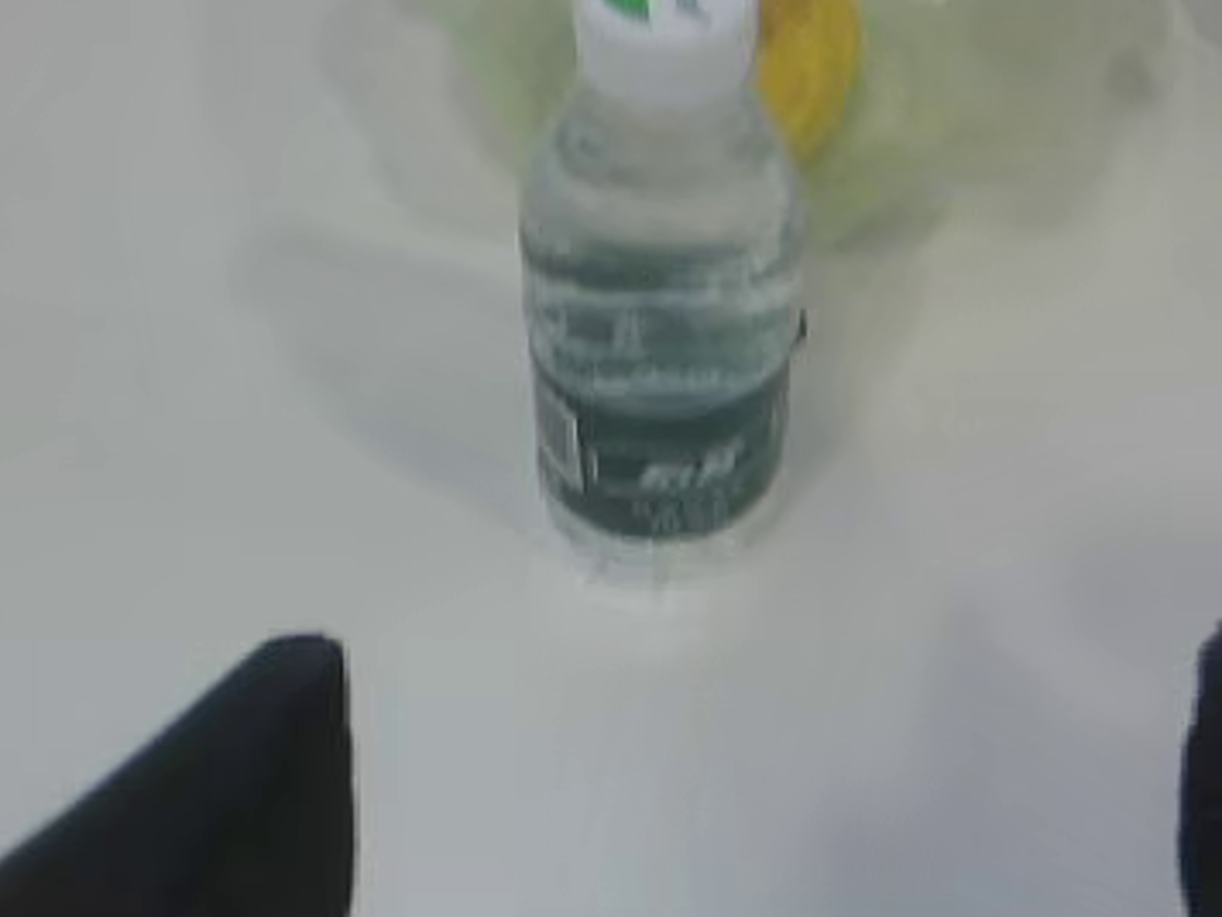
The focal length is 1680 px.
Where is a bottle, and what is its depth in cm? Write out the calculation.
Pixel: (660, 194)
Edge pixels: (523, 243), (797, 236)
Size in the image = √((797 - 523)² + (243 - 236)²) = 274 px
Actual size ≈ 5.5 cm
Distance = focal length · actual size / size in the image = 1680 · 5.5 / 274 = 33.7 cm
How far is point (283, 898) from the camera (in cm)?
10.2
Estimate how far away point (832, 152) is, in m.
0.505
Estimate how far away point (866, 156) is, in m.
0.507
